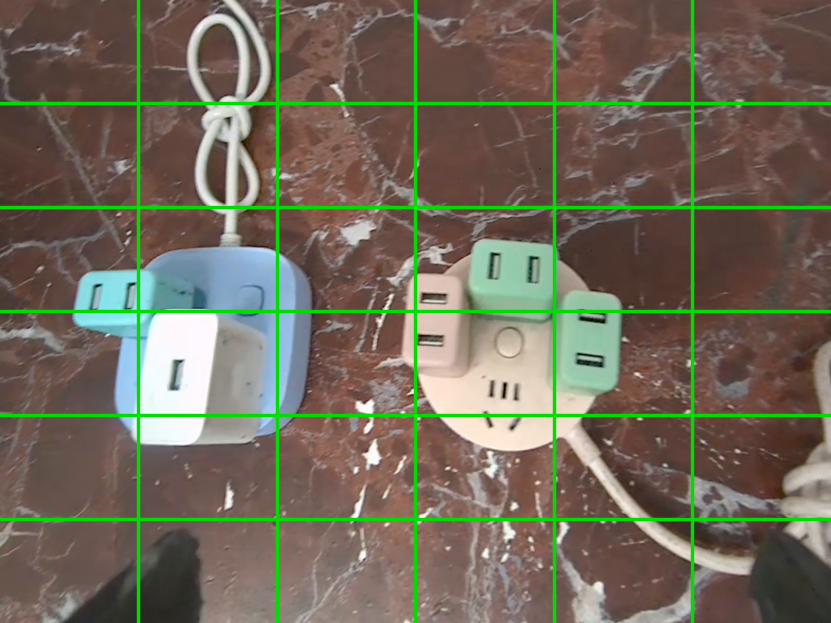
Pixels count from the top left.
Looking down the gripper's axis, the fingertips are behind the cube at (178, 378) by 13.3 centimetres.
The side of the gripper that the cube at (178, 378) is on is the left.
